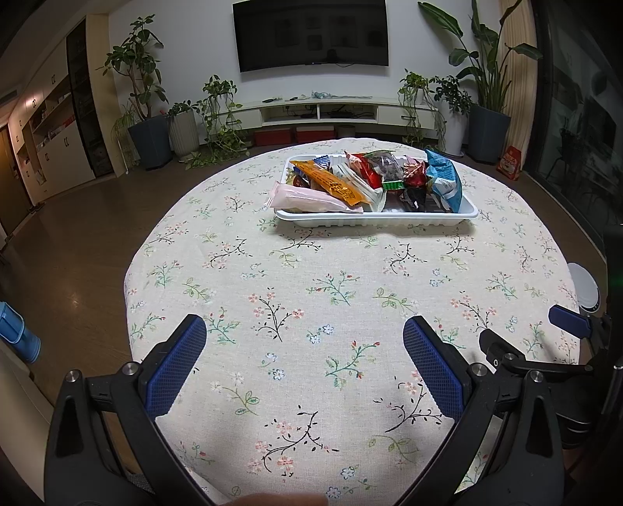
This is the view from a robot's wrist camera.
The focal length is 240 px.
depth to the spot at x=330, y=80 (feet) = 6
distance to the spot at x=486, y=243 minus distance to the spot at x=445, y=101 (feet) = -4
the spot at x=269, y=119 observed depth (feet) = 6
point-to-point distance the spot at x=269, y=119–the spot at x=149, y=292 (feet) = 7
